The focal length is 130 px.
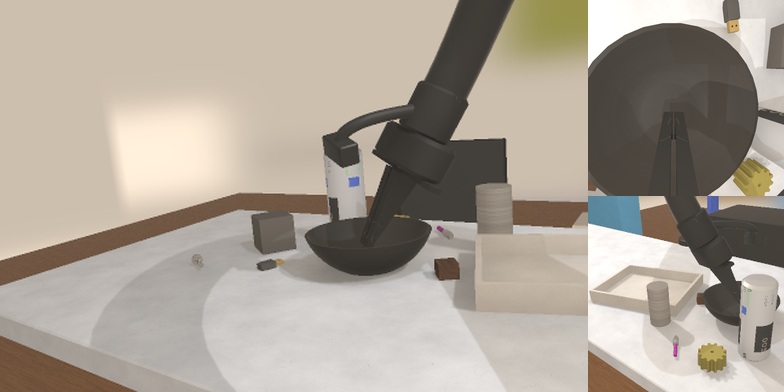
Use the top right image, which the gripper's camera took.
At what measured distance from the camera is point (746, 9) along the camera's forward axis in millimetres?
155

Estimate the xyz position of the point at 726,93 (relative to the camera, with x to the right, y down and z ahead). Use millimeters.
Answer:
(41, -5, 135)

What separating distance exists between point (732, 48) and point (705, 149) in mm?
105

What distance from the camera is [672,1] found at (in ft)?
0.409

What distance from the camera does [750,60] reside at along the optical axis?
6.60 inches

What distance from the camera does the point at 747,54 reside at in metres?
0.165

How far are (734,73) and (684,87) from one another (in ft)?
0.166

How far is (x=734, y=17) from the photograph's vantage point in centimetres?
14.1

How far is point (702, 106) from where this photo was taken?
14.9 cm

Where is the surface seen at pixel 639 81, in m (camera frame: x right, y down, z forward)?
(-0.045, -0.015, 0.117)

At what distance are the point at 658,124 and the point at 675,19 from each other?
111 mm

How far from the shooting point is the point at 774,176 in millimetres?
218

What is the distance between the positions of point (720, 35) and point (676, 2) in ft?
0.193

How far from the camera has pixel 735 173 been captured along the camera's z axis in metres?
0.185

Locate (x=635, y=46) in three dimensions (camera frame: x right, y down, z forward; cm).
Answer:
(-3.7, -3.7, 8.7)

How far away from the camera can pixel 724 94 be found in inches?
5.39
